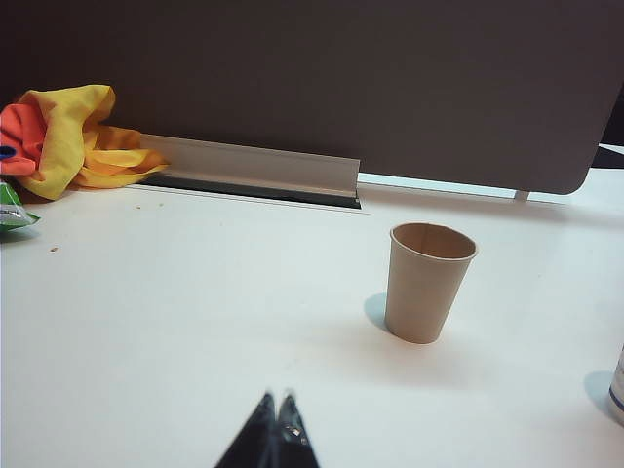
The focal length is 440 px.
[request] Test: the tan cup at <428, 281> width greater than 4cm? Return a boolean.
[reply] True
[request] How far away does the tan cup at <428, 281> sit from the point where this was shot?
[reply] The tan cup at <428, 281> sits about 36.3cm away.
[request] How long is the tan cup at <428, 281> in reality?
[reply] It's about 10.9cm long.
